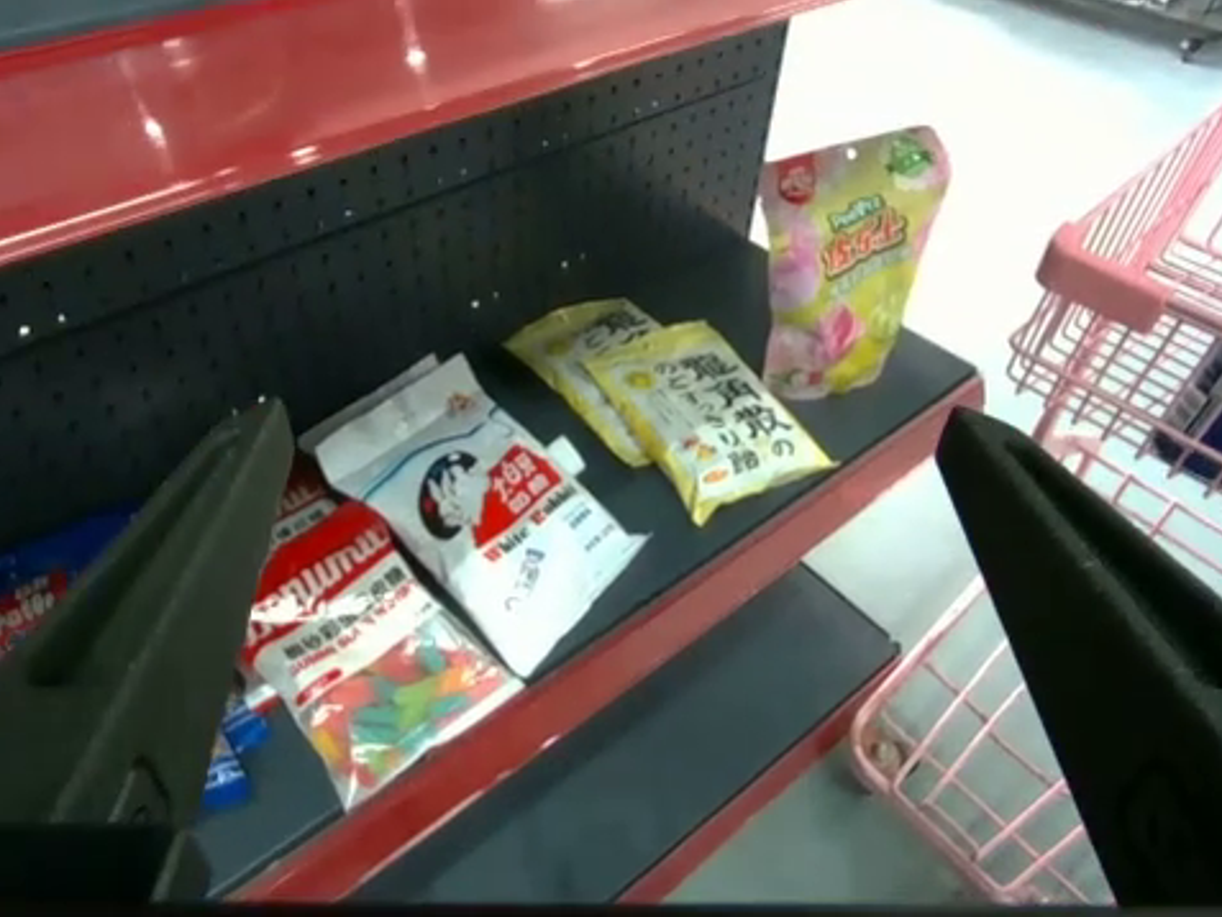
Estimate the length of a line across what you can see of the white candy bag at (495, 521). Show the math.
Actual span ≈ 20.9 cm
Edges: (379, 404), (585, 611)
Apparent span = sqrt((585 - 379)^2 + (611 - 404)^2) = 292 px
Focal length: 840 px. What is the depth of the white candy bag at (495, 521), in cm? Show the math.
Depth = focal length * actual span / apparent span = 840 * 20.9 / 292 = 60.1 cm
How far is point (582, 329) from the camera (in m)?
0.743
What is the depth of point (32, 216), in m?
0.188
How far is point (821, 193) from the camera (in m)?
0.622
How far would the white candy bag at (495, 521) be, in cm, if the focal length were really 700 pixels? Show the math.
Depth = focal length * actual span / apparent span = 700 * 20.9 / 292 = 50.1 cm
